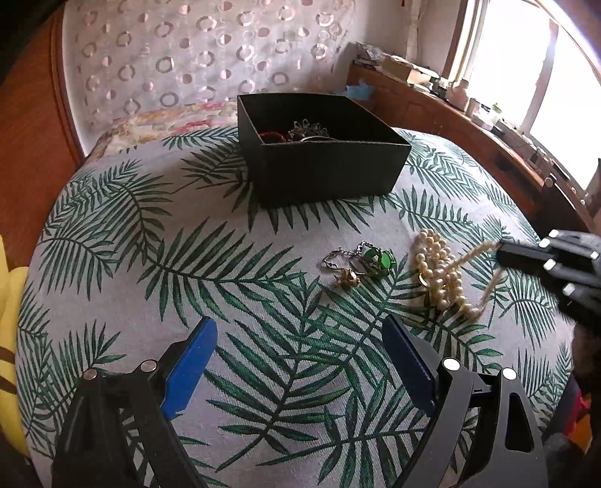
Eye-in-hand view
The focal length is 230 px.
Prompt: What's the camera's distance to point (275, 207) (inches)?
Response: 6.8 inches

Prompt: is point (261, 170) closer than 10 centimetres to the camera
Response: No

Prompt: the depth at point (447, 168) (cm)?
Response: 27.4 centimetres

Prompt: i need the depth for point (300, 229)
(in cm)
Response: 16.6 centimetres

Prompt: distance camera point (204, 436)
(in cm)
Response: 8.2 centimetres

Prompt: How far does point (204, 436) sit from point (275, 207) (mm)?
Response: 160 millimetres

